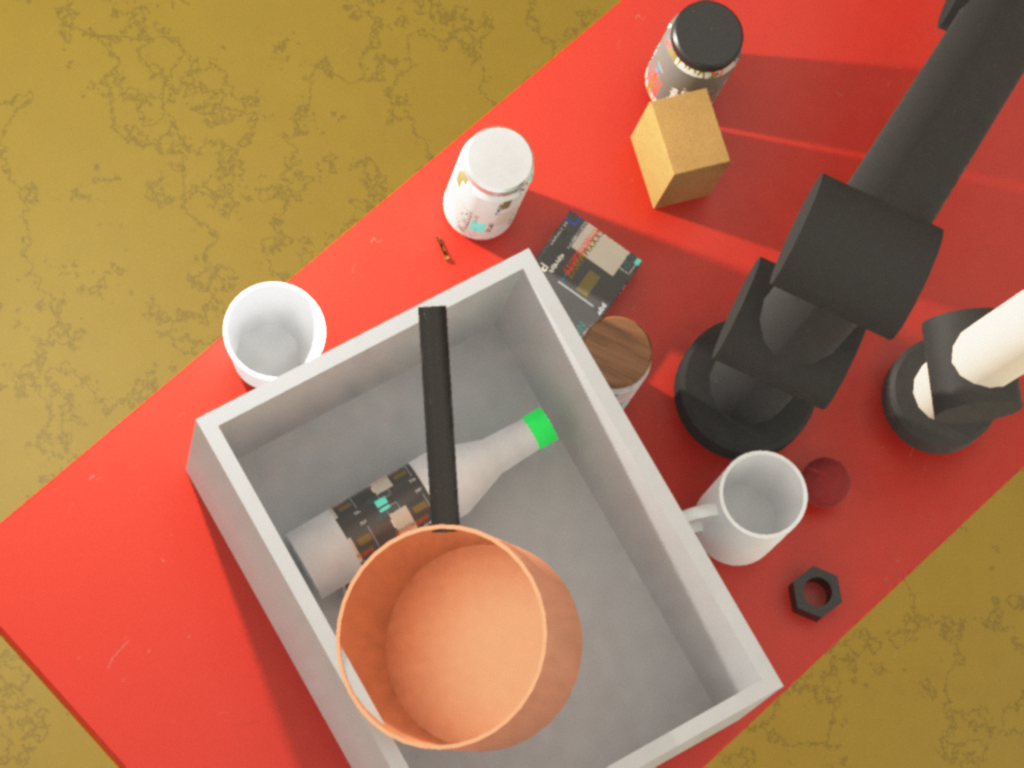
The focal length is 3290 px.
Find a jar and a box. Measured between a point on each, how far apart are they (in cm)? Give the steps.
Jar: at (696, 51), depth: about 273.3 cm
Box: at (585, 270), depth: about 277.2 cm
Offset across the image: about 20.2 cm
Depth offset = 277.2 - 273.3 = 3.9 cm
Distance = sqrt(offset across the image^2 + depth offset^2) = sqrt(20.2^2 + 3.9^2) = 20.6 cm
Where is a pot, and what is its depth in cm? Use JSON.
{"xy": [457, 611], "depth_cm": 258.4}
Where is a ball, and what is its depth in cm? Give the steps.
Pixel: (826, 482)
Edge pixels: (821, 457), (832, 506)
Apparent size = sqrt((832 - 821)^2 + (506 - 457)^2) = 50 px
True size: about 4.2 cm
Distance from the camera = focal length * true size / apparent size = 3290 * 4.2 / 50 = 276.4 cm
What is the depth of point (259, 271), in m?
3.574
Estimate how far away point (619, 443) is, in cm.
260.2
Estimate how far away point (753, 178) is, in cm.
284.3
